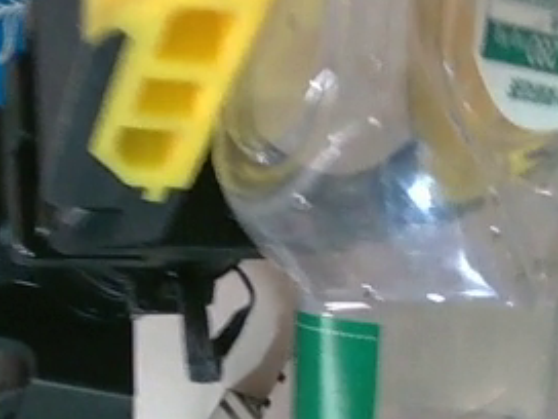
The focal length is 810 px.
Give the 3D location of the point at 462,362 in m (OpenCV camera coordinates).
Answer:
(0.025, 0.021, 0.111)

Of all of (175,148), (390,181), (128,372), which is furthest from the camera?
(128,372)

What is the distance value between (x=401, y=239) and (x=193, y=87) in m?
0.04

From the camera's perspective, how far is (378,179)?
0.10 metres

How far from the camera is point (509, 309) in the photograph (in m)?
0.11

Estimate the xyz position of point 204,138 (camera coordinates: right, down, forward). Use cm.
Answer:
(-1.3, -1.2, 13.6)

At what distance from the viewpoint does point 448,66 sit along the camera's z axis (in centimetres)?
9.7

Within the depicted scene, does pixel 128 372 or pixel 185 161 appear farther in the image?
pixel 128 372

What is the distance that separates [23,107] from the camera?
0.542ft

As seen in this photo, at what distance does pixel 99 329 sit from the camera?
0.904 feet

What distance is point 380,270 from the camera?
10.7 centimetres

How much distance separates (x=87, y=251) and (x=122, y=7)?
0.06 metres

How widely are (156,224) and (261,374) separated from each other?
2.263 feet

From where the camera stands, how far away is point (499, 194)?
4.16 inches

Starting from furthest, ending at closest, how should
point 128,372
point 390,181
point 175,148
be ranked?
point 128,372 → point 175,148 → point 390,181

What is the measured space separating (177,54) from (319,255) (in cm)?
3.8

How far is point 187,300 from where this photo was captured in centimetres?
21.2

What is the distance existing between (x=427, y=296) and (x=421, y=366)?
0.033ft

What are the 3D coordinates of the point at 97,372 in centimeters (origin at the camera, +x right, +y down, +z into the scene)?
(-6.2, 5.5, 26.7)

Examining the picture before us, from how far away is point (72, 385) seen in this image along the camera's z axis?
26.1cm

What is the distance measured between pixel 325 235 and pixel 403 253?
0.01 metres

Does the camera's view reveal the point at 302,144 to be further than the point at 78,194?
No
